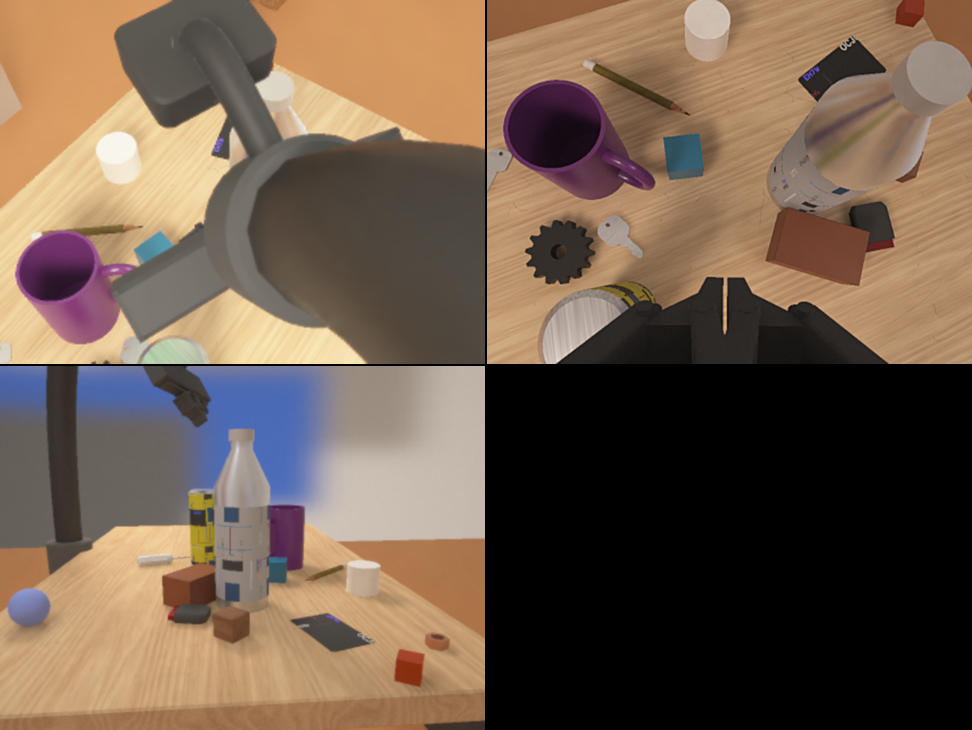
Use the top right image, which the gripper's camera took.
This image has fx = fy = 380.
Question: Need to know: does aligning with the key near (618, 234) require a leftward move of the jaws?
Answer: yes

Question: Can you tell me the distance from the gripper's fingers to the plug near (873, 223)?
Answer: 11.0 inches

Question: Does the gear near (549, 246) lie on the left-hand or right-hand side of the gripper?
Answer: left

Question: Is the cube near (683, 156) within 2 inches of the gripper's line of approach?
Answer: yes

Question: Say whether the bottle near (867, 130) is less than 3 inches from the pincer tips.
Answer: no

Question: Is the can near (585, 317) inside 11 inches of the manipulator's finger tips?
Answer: yes

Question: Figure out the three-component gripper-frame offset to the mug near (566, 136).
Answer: 5.8 inches left / 0.1 inches up / 9.6 inches forward

